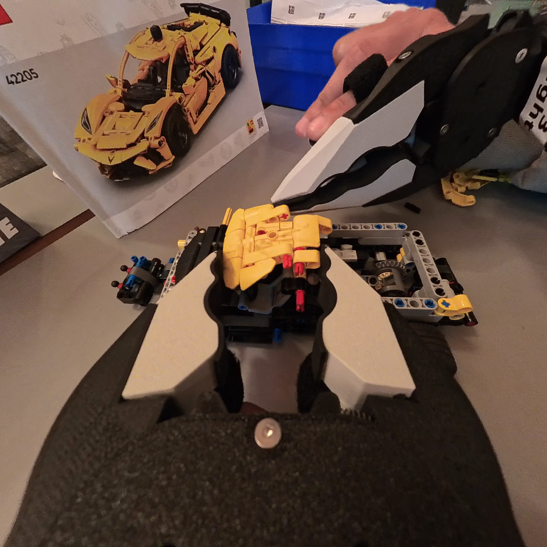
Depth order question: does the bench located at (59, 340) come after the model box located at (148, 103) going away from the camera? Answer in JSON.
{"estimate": false}
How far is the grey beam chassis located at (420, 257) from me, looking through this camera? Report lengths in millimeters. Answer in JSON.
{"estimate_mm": 150}
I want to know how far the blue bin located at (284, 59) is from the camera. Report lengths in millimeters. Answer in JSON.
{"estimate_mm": 344}
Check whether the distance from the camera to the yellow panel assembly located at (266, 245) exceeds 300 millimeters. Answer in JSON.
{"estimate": false}
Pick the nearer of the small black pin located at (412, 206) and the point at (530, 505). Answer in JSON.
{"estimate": "point at (530, 505)"}
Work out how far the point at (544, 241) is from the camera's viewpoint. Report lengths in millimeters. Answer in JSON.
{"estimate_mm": 205}
